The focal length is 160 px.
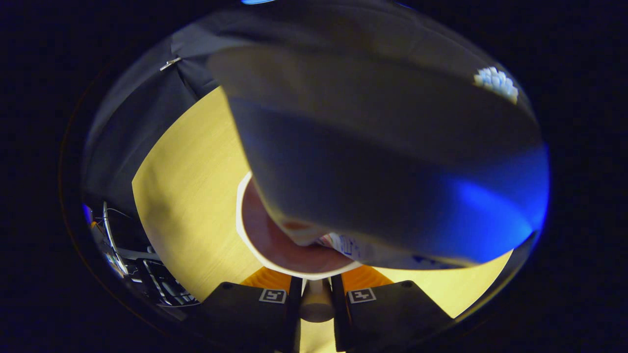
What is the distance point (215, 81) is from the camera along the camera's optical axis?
50.7 cm

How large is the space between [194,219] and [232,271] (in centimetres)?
11.7

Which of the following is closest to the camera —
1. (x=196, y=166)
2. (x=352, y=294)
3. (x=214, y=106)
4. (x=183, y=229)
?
(x=352, y=294)

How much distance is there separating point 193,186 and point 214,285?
202 mm

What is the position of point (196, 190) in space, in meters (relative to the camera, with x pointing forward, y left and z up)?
(0.224, 0.204, -0.018)

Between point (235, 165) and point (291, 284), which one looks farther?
point (235, 165)

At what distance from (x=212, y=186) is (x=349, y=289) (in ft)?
0.82

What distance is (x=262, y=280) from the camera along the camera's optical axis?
0.254 ft

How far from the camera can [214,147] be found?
253 mm

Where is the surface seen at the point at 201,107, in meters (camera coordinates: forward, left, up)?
(0.320, 0.318, 0.240)

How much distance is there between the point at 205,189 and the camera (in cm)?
22.3

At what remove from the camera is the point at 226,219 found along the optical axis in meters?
0.20

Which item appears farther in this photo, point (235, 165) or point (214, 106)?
point (214, 106)

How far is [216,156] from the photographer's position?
244 millimetres

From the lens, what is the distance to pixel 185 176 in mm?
238

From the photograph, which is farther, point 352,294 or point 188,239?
point 188,239

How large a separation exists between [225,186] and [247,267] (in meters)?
0.14

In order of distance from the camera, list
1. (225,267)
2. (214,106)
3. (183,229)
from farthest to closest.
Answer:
(214,106), (183,229), (225,267)

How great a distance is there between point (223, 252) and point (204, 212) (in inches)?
3.13

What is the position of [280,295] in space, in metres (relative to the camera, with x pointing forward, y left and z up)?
(0.059, 0.016, -0.065)

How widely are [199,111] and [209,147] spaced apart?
0.19 m

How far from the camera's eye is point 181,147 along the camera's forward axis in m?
0.27

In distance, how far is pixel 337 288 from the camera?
7.0 cm
